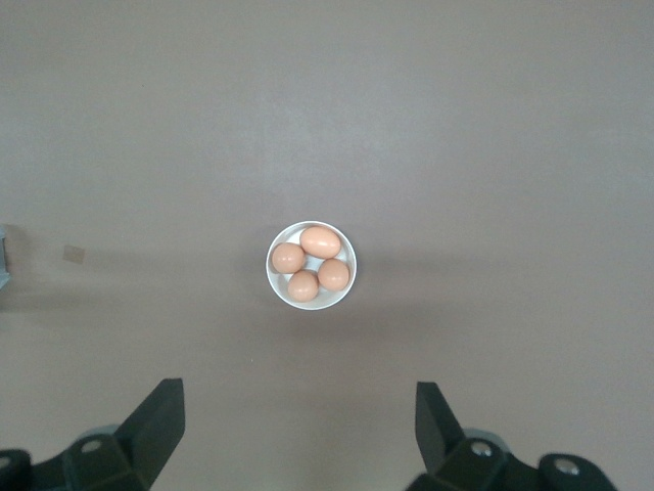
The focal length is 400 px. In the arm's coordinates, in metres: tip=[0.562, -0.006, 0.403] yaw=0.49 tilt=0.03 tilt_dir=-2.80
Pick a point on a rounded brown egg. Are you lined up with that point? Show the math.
Rounded brown egg: at (334, 271)
Spot straight below the gripper: (326, 260)
Error right in the picture ≈ 0.012 m
Error up in the picture ≈ -0.013 m
Picture right, in the arm's axes = (cos(yaw), sin(yaw)) = (cos(0.49), sin(0.49)) = (0.882, 0.471)
Picture up, in the arm's axes = (-sin(yaw), cos(yaw)) = (-0.471, 0.882)
Move = error right × picture right + error up × picture up = 0.012 × (0.882, 0.471) + (-0.013) × (-0.471, 0.882) = (0.017, -0.006) m
New position = tip + move = (0.562, -0.006) + (0.017, -0.006) = (0.579, -0.012) m
Length of the move = √(0.017² + (-0.006)²) = 0.018 m
Lined up (within 0.02 m)? 0.018 < 0.02, so yes
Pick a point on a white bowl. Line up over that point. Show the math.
White bowl: at (325, 299)
Spot straight below the gripper: (326, 260)
Error right in the picture ≈ -0.001 m
Error up in the picture ≈ -0.053 m
Picture right, in the arm's axes = (cos(yaw), sin(yaw)) = (cos(0.49), sin(0.49)) = (0.882, 0.471)
Picture up, in the arm's axes = (-sin(yaw), cos(yaw)) = (-0.471, 0.882)
Move = error right × picture right + error up × picture up = -0.001 × (0.882, 0.471) + (-0.053) × (-0.471, 0.882) = (0.024, -0.047) m
New position = tip + move = (0.562, -0.006) + (0.024, -0.047) = (0.586, -0.053) m
Length of the move = √(0.024² + (-0.047)²) = 0.053 m
Lined up before the move (within 0.02 m)? 0.053 ≥ 0.02, so no
